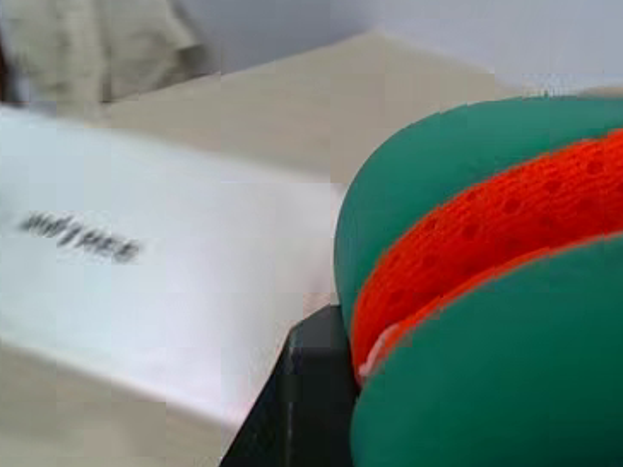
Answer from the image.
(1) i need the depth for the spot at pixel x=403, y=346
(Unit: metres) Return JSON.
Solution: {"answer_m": 0.062}
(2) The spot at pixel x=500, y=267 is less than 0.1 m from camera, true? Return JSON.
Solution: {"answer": true}
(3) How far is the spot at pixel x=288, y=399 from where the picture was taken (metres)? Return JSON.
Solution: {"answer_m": 0.067}
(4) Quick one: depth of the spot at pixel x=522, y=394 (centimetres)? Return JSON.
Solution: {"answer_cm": 5.6}
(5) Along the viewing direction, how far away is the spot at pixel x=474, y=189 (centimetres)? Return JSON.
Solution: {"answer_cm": 6.6}
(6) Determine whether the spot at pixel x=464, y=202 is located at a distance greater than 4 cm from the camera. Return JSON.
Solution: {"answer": true}
